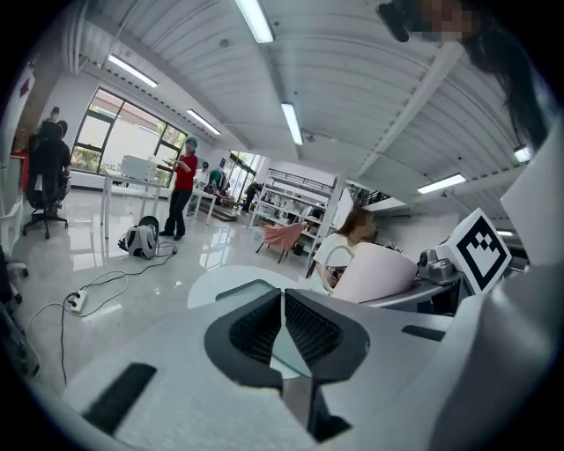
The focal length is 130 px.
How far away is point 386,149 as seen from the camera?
204.5cm

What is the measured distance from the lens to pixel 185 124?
326.7cm

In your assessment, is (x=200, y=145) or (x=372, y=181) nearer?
(x=372, y=181)

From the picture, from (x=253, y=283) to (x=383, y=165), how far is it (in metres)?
3.70

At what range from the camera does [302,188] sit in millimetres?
3768

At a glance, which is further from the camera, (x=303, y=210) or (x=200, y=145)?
(x=200, y=145)

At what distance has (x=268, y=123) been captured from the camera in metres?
2.76

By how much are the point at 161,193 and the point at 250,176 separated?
3555 millimetres

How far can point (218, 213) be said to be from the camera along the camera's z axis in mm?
4210

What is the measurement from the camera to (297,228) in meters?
2.49

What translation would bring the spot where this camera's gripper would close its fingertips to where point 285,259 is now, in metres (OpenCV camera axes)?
(0.085, 0.687, 2.679)

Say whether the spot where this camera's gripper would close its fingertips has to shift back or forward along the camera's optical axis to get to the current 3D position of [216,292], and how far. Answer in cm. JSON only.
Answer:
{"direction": "forward", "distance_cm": 25.3}

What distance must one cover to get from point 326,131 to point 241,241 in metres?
3.02

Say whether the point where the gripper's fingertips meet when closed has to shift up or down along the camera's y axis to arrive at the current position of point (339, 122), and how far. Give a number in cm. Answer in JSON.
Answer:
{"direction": "up", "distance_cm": 192.9}

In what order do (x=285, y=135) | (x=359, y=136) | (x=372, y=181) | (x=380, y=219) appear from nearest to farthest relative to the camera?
(x=359, y=136)
(x=285, y=135)
(x=372, y=181)
(x=380, y=219)

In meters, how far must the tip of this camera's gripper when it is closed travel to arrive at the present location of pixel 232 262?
1.96

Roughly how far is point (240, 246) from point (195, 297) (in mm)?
2360

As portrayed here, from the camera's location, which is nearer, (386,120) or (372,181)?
(386,120)

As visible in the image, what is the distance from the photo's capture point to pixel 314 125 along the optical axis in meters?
2.34

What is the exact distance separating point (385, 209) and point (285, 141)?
4.47 metres

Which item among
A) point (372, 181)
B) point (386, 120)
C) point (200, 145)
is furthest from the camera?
point (200, 145)

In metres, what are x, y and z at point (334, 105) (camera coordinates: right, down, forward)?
(0.843, -1.914, 1.622)

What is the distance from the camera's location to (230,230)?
336.3cm

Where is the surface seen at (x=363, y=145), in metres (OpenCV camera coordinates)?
(1.743, -1.687, 2.337)

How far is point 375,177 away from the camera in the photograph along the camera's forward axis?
3327 mm

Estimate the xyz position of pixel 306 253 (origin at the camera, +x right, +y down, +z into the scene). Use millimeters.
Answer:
(692, 803, 3673)

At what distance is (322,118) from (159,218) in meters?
3.79
